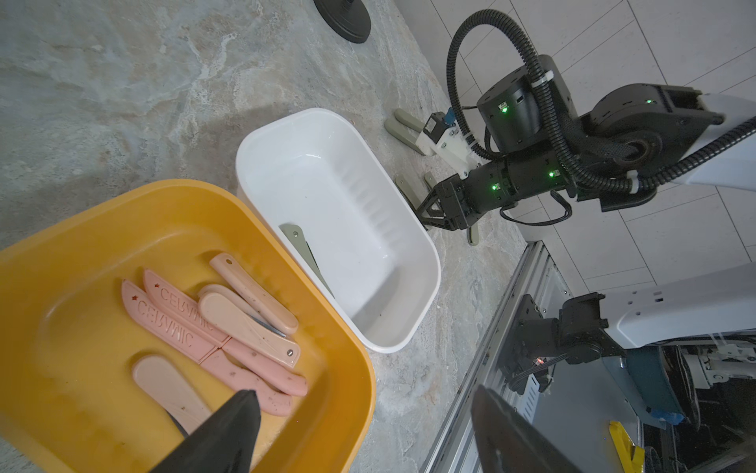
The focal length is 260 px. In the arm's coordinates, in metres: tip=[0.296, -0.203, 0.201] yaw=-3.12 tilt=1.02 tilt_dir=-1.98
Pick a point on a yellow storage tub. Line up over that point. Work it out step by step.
Yellow storage tub: pixel (80, 418)
Spot straight below the gripper: (255, 379)
Error right in the image ~ -0.104 m
Error up in the image ~ -0.019 m
Image right, in the arm's axes = (cos(yaw), sin(yaw)) = (cos(-3.12), sin(-3.12)) = (-1.000, -0.022)
Image up, in the arm's axes = (-sin(yaw), cos(yaw)) = (0.022, -1.000)
Move = error right * image right + error up * image up = -0.104 * (-1.000, -0.022) + (-0.019) * (0.022, -1.000) = (0.104, 0.021) m
Target = tip + move = (0.296, -0.203) + (0.104, 0.021) = (0.400, -0.182) m
Distance to move = sqrt(0.104**2 + 0.021**2) = 0.106 m
Already lined up (within 0.02 m)? 0.106 >= 0.02, so no
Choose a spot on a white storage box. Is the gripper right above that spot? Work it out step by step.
White storage box: pixel (313, 178)
Spot straight below the gripper: (255, 379)
Error right in the image ~ 0.035 m
Error up in the image ~ 0.211 m
Image right, in the arm's axes = (cos(yaw), sin(yaw)) = (cos(-3.12), sin(-3.12)) = (-1.000, -0.022)
Image up, in the arm's axes = (-sin(yaw), cos(yaw)) = (0.022, -1.000)
Move = error right * image right + error up * image up = 0.035 * (-1.000, -0.022) + 0.211 * (0.022, -1.000) = (-0.030, -0.212) m
Target = tip + move = (0.296, -0.203) + (-0.030, -0.212) = (0.266, -0.415) m
Distance to move = sqrt((-0.030)**2 + (-0.212)**2) = 0.214 m
Lined up (within 0.02 m)? 0.214 >= 0.02, so no
